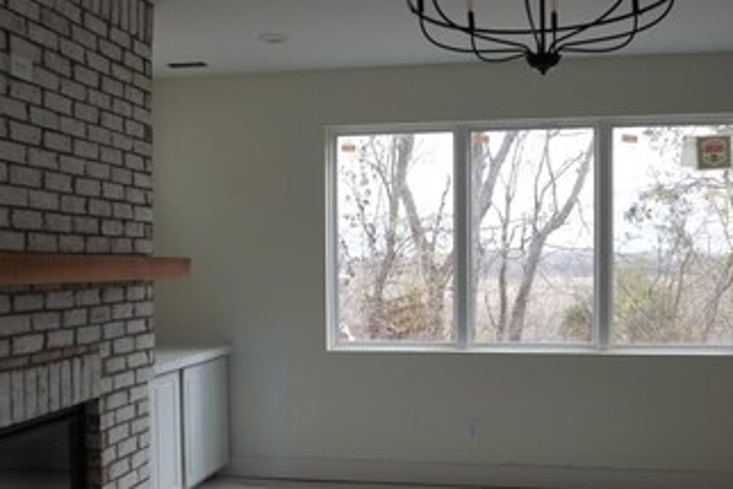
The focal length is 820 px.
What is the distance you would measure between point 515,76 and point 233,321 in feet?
7.27

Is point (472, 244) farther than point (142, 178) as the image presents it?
Yes

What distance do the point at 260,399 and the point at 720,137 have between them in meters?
3.07

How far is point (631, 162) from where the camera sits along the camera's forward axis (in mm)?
4641

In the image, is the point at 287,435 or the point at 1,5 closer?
the point at 1,5

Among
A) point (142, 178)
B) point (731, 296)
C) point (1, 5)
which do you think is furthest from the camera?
point (731, 296)

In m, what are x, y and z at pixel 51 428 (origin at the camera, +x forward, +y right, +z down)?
(3.07, -1.19, 0.70)

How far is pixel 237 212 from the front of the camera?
16.4 ft

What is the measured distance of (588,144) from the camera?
4.70 meters

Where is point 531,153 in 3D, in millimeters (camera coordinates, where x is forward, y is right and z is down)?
(4753, 962, -522)

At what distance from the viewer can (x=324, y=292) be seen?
4.88 meters

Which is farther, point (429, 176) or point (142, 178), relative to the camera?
point (429, 176)

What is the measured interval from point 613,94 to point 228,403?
2.89 metres

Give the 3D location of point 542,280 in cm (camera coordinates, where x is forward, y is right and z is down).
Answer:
(472, 103, 22)

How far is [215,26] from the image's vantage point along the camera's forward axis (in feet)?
13.2

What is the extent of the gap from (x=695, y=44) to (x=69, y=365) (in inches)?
135

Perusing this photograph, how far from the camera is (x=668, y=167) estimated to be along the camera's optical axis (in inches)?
181

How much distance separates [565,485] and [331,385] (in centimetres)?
148

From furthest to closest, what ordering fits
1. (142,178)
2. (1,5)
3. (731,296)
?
1. (731,296)
2. (142,178)
3. (1,5)

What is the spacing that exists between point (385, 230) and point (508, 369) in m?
1.10

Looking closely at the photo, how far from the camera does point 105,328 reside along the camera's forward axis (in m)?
3.27

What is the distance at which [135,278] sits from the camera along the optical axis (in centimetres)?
332

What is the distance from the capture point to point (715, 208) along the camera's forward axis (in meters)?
4.57
